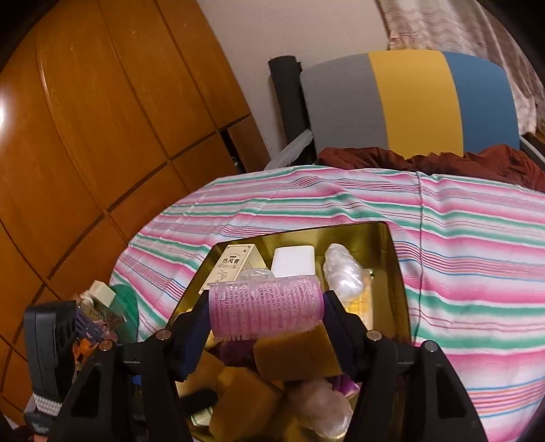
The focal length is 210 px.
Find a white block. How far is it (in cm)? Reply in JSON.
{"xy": [296, 260], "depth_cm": 27.3}
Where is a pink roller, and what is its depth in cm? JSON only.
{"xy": [264, 307], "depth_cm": 10.8}
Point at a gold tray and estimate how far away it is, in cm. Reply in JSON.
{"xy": [368, 241], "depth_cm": 26.2}
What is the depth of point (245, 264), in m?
0.29
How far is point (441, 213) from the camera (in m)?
0.27
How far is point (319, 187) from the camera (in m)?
0.44
